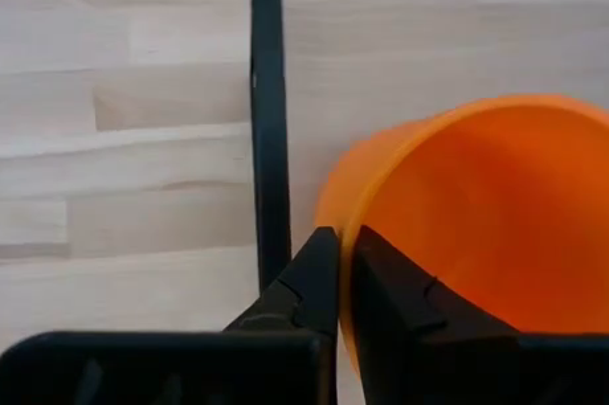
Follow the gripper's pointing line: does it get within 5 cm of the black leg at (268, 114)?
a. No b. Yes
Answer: b
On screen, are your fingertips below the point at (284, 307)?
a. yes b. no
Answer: b
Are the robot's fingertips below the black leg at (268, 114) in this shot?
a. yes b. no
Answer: a
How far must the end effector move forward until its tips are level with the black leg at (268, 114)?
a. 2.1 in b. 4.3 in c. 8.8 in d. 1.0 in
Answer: a
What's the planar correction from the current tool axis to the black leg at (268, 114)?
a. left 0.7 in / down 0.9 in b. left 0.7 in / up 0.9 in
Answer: b
